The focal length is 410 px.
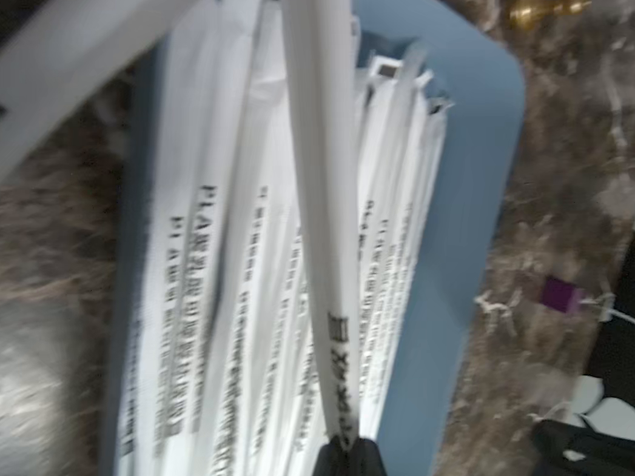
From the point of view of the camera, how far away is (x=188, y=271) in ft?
0.48

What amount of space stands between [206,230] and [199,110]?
0.126 ft

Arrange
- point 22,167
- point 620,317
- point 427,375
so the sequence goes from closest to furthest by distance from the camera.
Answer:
1. point 22,167
2. point 427,375
3. point 620,317

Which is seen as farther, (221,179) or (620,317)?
(620,317)

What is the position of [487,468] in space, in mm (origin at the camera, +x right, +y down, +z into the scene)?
(190, 240, 451)

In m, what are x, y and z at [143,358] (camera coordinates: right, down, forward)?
(-0.058, 0.038, 0.142)

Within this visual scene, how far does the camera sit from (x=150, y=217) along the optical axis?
129 millimetres

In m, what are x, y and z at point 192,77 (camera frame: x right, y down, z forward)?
(-0.039, -0.047, 0.129)

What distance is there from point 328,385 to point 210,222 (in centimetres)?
8.2

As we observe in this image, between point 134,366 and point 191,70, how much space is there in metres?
0.09

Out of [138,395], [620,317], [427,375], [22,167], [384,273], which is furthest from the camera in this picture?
[620,317]

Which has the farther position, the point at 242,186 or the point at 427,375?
the point at 427,375

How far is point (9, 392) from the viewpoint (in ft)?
0.43

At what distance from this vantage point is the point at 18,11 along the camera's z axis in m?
0.11

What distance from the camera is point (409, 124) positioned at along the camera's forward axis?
0.666 ft

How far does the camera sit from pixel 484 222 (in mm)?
224

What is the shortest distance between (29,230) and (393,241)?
159mm

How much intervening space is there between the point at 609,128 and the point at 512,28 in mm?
268

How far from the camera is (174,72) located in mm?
123

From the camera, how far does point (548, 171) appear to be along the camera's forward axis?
13.94 inches

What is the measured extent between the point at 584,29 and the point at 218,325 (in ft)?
1.21

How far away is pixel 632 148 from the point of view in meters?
0.51

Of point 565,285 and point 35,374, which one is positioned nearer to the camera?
point 35,374
